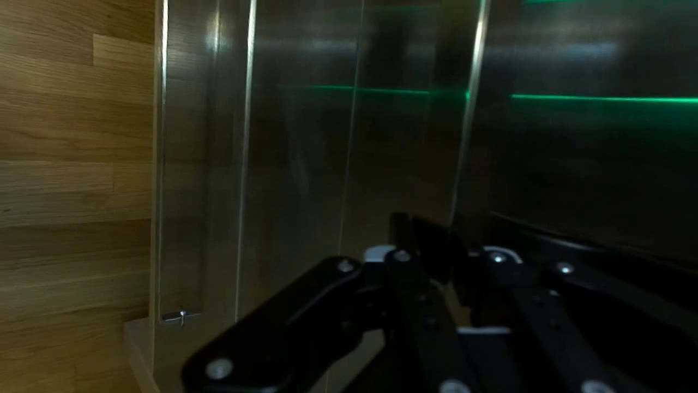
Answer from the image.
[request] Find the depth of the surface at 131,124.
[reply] About 29.9 inches
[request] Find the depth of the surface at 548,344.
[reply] About 3.2 inches
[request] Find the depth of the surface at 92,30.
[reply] About 27.4 inches
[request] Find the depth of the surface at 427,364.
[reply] About 2.9 inches
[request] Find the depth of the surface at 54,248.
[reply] About 28.3 inches
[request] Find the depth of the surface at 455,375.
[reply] About 2.8 inches
